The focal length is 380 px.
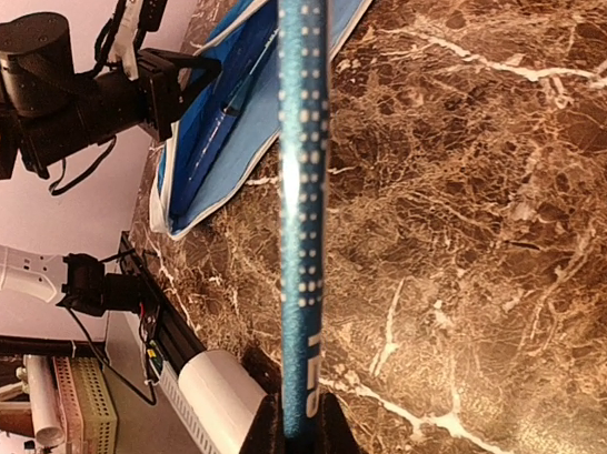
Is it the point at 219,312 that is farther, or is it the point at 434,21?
the point at 219,312

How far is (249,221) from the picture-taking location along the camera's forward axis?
0.39m

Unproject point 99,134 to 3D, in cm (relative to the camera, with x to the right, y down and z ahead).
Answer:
(-17.3, -7.7, 28.5)

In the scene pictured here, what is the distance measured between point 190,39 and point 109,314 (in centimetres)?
60.9

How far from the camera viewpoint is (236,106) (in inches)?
16.36

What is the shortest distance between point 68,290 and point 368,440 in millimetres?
457

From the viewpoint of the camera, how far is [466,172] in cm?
21.9

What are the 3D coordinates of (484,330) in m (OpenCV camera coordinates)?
(0.104, 0.060, 0.197)

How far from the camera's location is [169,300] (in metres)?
0.52

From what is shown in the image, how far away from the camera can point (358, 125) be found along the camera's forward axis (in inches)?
11.51

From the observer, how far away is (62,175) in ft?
2.10

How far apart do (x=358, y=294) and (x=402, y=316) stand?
0.135 ft

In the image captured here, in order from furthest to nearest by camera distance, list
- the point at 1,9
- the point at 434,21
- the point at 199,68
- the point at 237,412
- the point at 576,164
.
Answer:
the point at 1,9 > the point at 199,68 > the point at 237,412 > the point at 434,21 > the point at 576,164

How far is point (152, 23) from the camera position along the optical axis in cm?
27.3

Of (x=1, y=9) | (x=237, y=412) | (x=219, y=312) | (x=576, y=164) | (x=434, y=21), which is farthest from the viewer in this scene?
(x=1, y=9)

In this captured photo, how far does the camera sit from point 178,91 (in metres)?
0.30

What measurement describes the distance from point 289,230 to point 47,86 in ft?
0.85

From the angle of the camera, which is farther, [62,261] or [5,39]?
[62,261]

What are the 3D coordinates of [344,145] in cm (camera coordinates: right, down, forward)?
(3.3, -6.5, 30.2)

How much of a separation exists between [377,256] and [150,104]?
22.1cm

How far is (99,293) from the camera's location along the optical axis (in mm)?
523

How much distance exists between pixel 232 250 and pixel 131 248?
1.257ft
